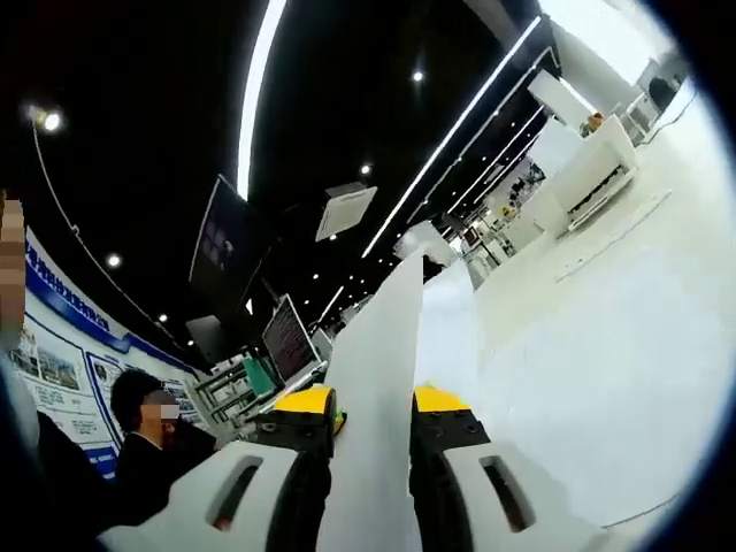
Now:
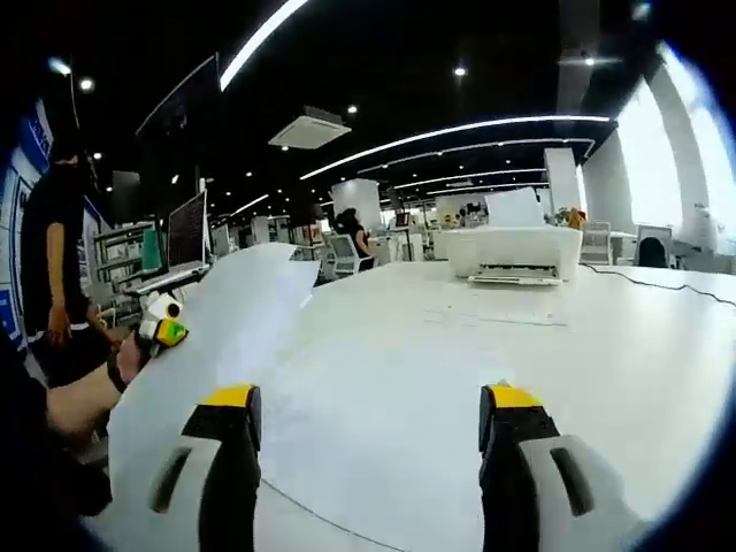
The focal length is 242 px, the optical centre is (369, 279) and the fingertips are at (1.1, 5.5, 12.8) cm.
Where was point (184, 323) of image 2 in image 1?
[340, 407]
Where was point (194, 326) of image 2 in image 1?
[351, 409]
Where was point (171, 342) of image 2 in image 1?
[336, 428]
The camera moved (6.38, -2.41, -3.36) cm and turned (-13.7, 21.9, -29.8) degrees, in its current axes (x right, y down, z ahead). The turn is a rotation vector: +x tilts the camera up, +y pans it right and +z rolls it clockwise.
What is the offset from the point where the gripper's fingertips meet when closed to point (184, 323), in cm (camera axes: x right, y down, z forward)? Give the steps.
In image 1: (340, 407)
Lens distortion: too large to triangulate
Depth by eye: about 21.5 cm
Right of the camera: about -21.2 cm
Down from the camera: about 5.1 cm
Offset = (right, down, depth) - fingertips = (-21.2, 5.1, 21.5) - (1.1, 5.5, 12.8) = (-22.3, -0.4, 8.7) cm
Would the fingertips close on that exact spot? no
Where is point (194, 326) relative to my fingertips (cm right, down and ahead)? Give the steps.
In image 1: (351, 409)
Lens distortion: too large to triangulate
Depth by eye: about 20.1 cm
Right of the camera: about -18.1 cm
Down from the camera: about 4.9 cm
Offset = (right, down, depth) - fingertips = (-18.1, 4.9, 20.1) - (1.1, 5.5, 12.8) = (-19.2, -0.6, 7.3) cm
Would the fingertips close on that exact spot? no
